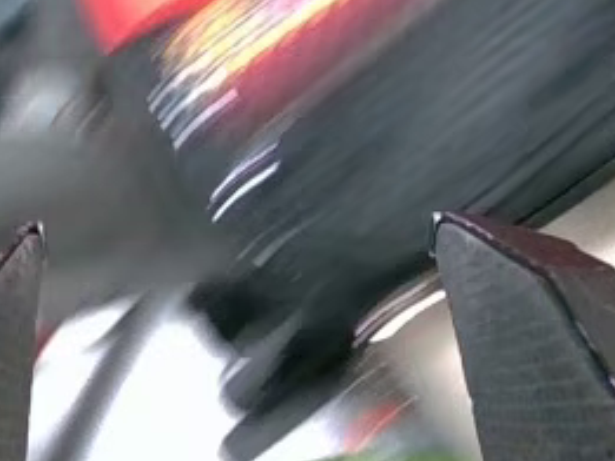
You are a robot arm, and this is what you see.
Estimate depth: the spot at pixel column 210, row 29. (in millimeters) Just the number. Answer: 211
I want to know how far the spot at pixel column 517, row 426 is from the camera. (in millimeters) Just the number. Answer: 93
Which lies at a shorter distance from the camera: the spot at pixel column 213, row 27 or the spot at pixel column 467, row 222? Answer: spot at pixel column 467, row 222
